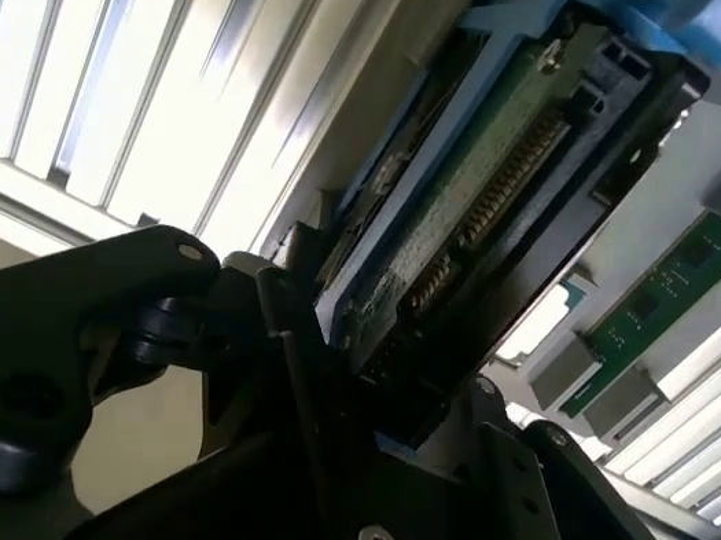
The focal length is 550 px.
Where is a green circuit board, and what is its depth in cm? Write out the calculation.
Pixel: (714, 243)
Opposite edges: (645, 278), (680, 315)
Size in pixels = sqrt((680 - 645)^2 + (315 - 278)^2) = 51 px
Physical size: about 2.1 cm
Depth = focal length * physical size / size in pixels = 550 * 2.1 / 51 = 22.6 cm
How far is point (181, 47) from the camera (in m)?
0.207
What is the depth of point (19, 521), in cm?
6.1
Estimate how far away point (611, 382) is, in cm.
25.0
